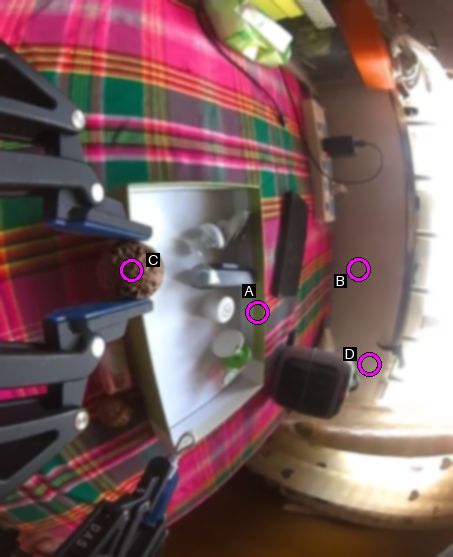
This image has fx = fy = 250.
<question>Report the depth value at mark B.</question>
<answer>about 0.561 m</answer>
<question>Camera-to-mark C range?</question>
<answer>about 0.099 m</answer>
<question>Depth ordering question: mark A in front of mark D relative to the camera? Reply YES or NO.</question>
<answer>YES</answer>
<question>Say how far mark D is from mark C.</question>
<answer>about 0.718 m</answer>
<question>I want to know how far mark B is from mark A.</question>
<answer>about 0.421 m</answer>
